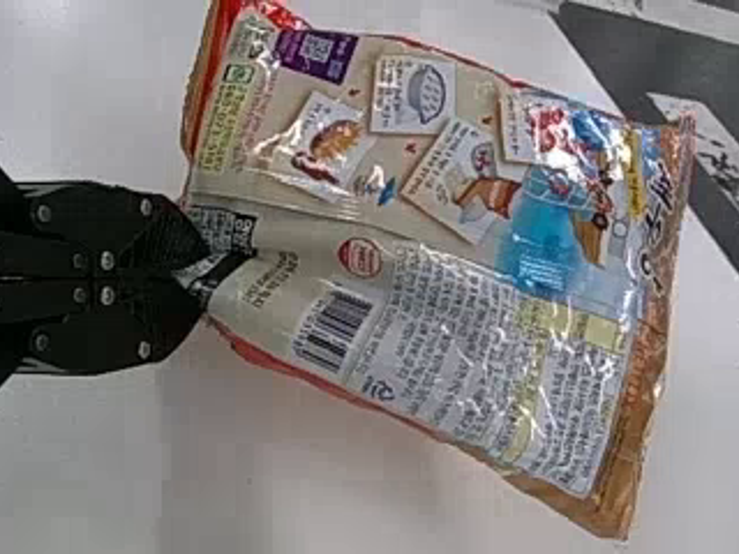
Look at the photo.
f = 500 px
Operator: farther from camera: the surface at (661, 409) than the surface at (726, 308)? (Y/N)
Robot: N
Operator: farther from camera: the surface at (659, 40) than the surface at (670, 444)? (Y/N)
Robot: Y
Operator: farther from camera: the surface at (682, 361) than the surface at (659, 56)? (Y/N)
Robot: N
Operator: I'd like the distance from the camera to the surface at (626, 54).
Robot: 265.6cm
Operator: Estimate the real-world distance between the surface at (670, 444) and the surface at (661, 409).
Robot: 2.1cm
